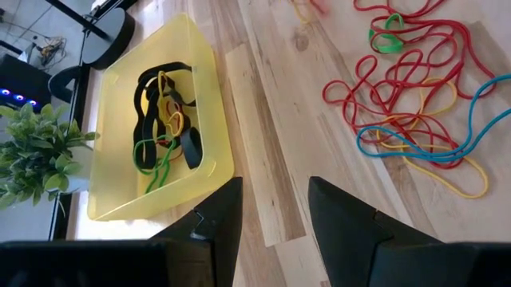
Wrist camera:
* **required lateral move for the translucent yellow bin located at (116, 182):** left
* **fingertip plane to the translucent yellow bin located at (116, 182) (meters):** 0.223
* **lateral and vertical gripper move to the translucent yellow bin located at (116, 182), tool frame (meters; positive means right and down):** (-0.209, 0.116)
